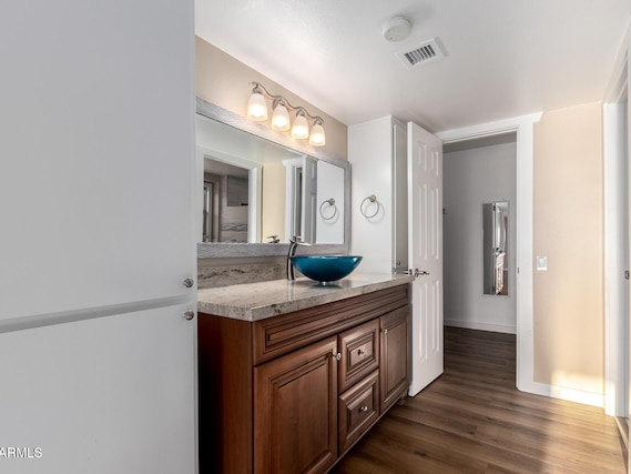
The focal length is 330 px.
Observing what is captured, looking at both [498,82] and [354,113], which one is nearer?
[498,82]

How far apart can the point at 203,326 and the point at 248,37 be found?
4.55ft

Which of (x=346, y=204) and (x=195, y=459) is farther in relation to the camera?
(x=346, y=204)

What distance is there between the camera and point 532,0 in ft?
4.52

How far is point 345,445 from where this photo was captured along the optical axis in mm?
1681

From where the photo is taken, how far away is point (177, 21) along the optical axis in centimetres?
102

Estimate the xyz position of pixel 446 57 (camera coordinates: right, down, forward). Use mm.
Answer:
(710, -974, 1794)

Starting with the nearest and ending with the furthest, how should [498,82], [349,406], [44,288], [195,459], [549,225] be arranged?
[44,288], [195,459], [349,406], [498,82], [549,225]

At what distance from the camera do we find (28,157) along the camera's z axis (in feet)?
2.37

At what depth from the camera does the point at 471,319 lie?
447 cm

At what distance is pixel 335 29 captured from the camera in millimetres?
1576

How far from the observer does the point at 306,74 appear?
2.01 meters

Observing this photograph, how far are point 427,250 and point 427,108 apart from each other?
3.65ft

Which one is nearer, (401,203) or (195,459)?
(195,459)

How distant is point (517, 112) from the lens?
2.61 m

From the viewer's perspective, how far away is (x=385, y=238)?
2628mm

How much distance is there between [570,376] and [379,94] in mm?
2511

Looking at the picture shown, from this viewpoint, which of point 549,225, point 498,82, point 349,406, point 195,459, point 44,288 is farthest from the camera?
point 549,225

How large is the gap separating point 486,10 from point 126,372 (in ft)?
6.27

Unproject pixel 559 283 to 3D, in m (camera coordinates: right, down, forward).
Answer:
(1.88, 0.36, 2.54)

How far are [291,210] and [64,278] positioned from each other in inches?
60.6

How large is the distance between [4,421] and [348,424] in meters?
1.44

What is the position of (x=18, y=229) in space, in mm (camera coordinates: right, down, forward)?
(-630, -16, 708)
